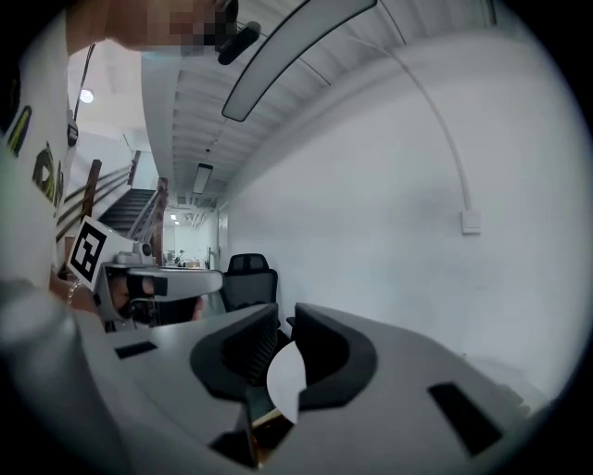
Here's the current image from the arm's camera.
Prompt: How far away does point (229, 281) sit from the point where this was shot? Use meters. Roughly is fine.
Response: Looks like 1.01m.

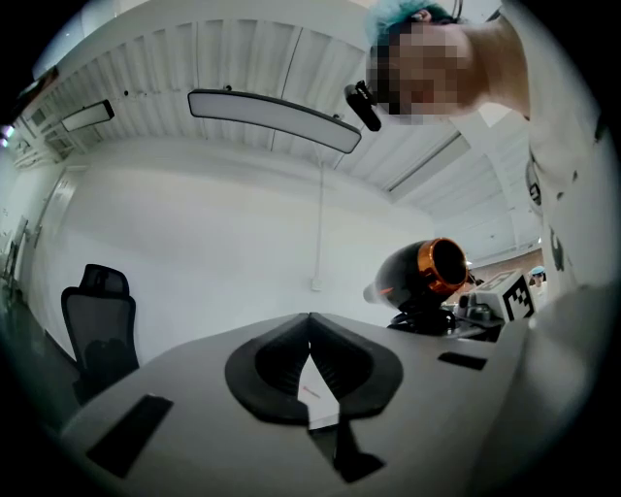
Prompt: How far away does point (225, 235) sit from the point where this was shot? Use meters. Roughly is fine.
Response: Looks like 0.94m.

